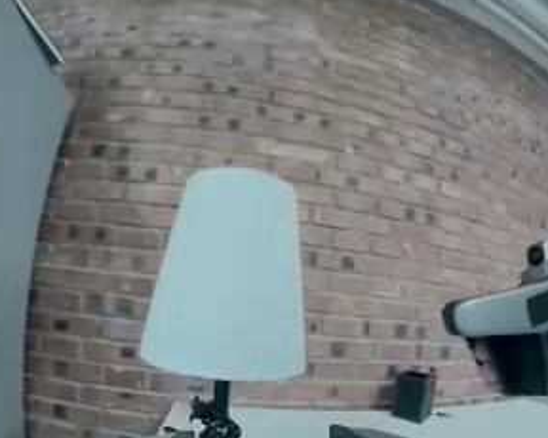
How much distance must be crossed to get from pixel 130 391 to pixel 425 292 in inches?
34.57

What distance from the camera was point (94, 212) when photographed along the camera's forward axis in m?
0.685

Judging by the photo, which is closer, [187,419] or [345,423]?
[187,419]

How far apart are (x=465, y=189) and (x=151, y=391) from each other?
1.172 m

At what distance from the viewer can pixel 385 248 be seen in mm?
815

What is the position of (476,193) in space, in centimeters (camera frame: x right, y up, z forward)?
(72.7, 12.2, 95.3)

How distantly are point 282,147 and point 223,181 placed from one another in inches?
24.24

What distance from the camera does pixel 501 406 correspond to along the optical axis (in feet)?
2.277

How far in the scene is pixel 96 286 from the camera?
2.075 ft

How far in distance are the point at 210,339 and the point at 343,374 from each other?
2.088ft

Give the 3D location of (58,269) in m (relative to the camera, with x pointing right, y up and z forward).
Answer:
(-0.555, -0.105, 0.624)

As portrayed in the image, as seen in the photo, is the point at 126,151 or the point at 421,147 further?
the point at 421,147

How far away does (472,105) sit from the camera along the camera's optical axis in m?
1.080

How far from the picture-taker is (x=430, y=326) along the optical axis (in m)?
0.779

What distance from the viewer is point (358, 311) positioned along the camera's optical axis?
74.6 cm

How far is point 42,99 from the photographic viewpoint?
549 millimetres

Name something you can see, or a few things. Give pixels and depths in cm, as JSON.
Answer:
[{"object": "table lamp", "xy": [227, 280], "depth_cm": 21.7}]

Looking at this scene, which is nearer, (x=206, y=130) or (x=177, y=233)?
(x=177, y=233)
